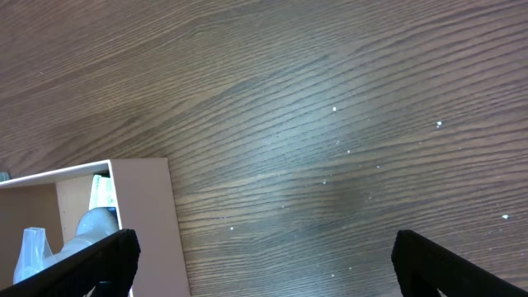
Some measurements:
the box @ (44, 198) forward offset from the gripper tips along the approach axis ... 23 centimetres
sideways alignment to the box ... Left 30 centimetres
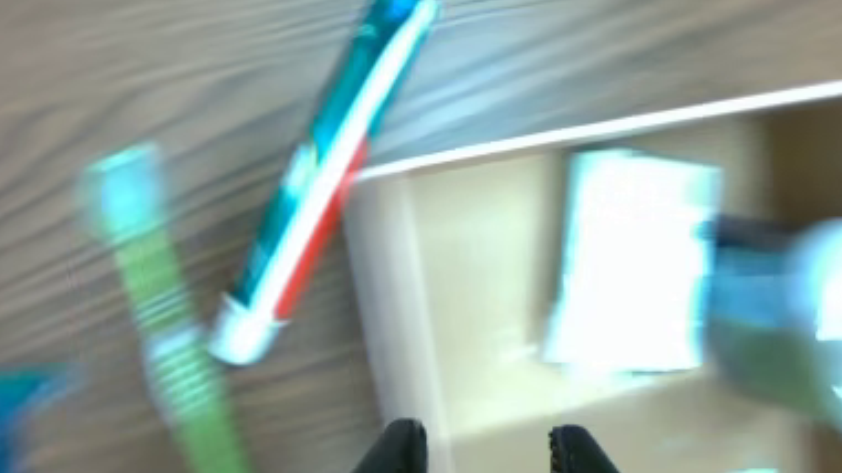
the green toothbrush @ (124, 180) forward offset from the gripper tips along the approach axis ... 18 centimetres
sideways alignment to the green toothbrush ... Left 14 centimetres
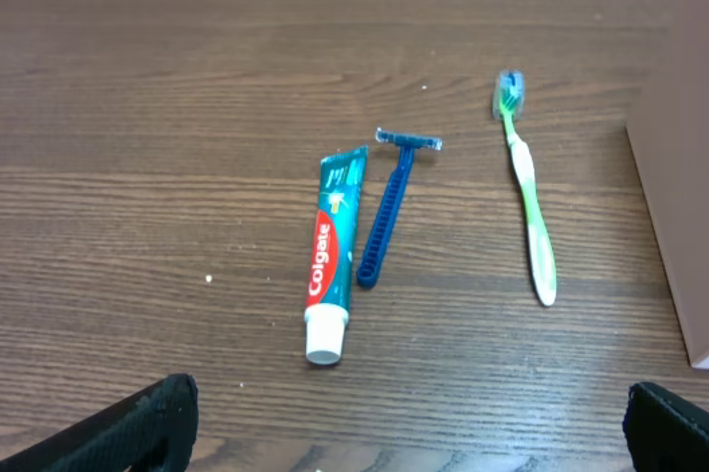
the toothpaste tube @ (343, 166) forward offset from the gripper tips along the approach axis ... 19 centimetres
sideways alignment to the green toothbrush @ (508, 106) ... Right 7 centimetres
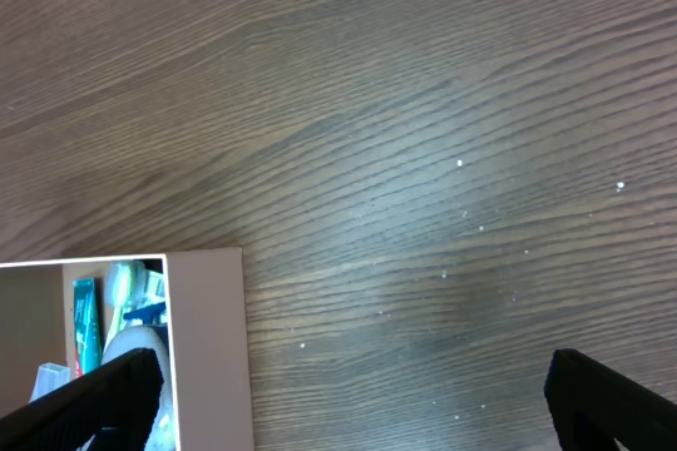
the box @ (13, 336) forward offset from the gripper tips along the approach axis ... 20 centimetres
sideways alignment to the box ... Left 29 centimetres
